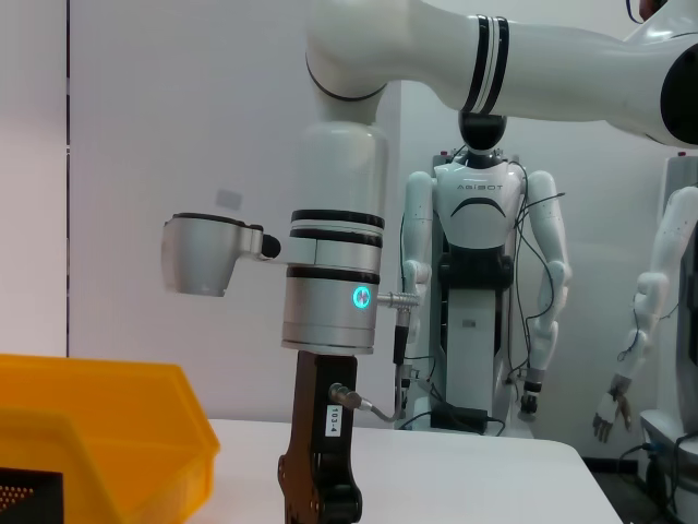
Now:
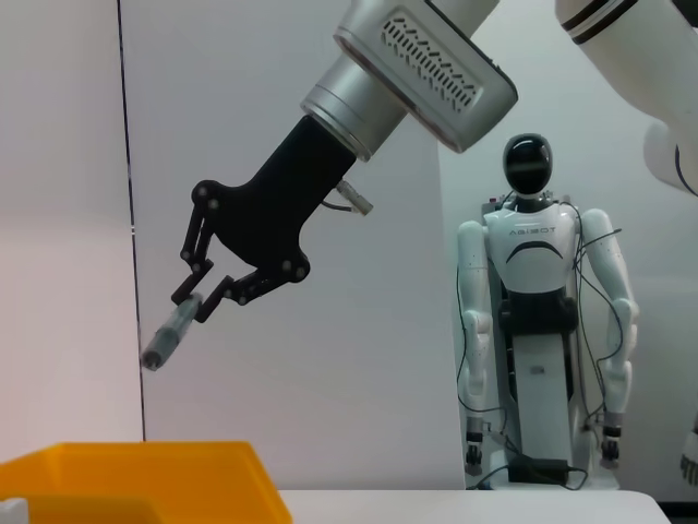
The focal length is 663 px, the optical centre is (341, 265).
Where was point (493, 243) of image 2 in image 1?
[440, 196]
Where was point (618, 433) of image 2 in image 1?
[538, 389]
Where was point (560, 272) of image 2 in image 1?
[501, 230]
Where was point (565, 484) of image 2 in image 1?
[483, 432]
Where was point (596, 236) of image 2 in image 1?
[539, 198]
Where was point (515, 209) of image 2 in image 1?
[465, 163]
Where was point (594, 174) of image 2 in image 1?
[545, 136]
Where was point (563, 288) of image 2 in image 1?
[502, 246]
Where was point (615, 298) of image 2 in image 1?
[550, 260]
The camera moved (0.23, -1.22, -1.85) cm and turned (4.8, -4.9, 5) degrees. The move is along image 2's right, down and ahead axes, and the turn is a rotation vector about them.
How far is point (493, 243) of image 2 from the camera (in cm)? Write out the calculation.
Match in image 1: (440, 196)
Lens distortion: small
Corrected for the turn = (440, 196) rotated by (-4.8, 4.9, -5) degrees = (494, 240)
Parallax in y = 240 - 243 = -3 px, too small to triangulate
Depth by eye: about 228.5 cm
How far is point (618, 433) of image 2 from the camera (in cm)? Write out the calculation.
Match in image 1: (538, 389)
Lens distortion: small
Corrected for the turn = (538, 389) rotated by (-4.8, 4.9, -5) degrees = (619, 431)
Parallax in y = 431 - 433 = -2 px, too small to triangulate
Depth by eye: about 215.0 cm
